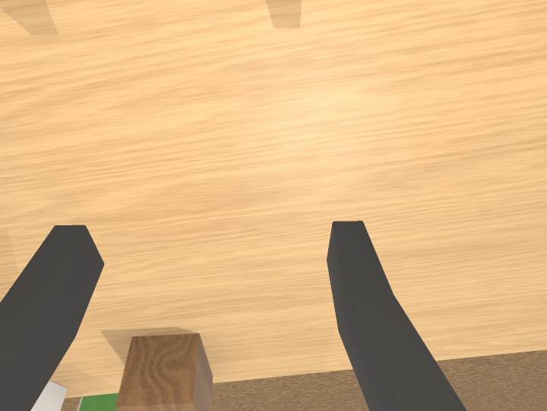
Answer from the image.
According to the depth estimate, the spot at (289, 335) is 26.5cm from the camera.
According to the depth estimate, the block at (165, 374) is 23.7cm from the camera.
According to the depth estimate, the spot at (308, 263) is 20.6cm from the camera.
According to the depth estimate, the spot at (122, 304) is 22.6cm from the camera.
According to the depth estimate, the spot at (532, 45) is 12.5cm from the camera.
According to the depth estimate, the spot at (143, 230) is 18.0cm from the camera.
